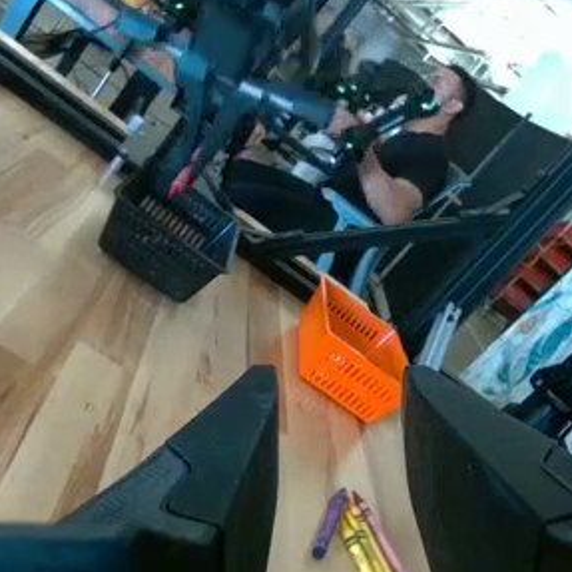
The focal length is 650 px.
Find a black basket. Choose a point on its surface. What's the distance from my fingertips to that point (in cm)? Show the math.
Where the fingertips would meet: pixel (350, 398), depth: about 11.0 cm
Black basket: pixel (168, 238), depth: about 52.7 cm
Forward = object depth - fingertip depth = 52.7 - 11.0 = 41.7 cm
Right of the fingertips: about -10.9 cm
Down from the fingertips: about -5.8 cm
Distance = sqrt(forward^2 + right^2 + down^2) = sqrt(41.7^2 + (-10.9)^2 + (-5.8)^2) = 43.5 cm
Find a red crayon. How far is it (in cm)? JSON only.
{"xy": [357, 501], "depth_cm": 49.0}
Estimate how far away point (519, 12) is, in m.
4.05
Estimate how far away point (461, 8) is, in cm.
417.8
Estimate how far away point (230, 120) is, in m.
0.51
